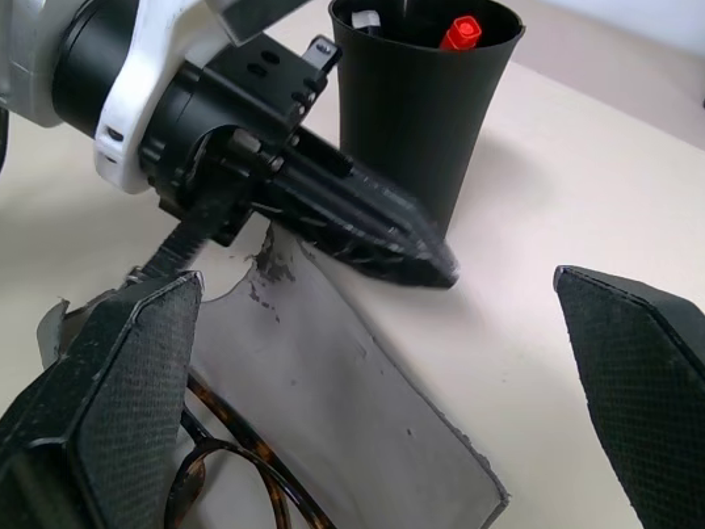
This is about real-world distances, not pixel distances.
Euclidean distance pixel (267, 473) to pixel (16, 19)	6.4 in.
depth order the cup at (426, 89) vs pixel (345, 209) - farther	The cup at (426, 89).
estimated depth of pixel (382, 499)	7.1 in.
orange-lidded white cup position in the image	No orange-lidded white cup in view.
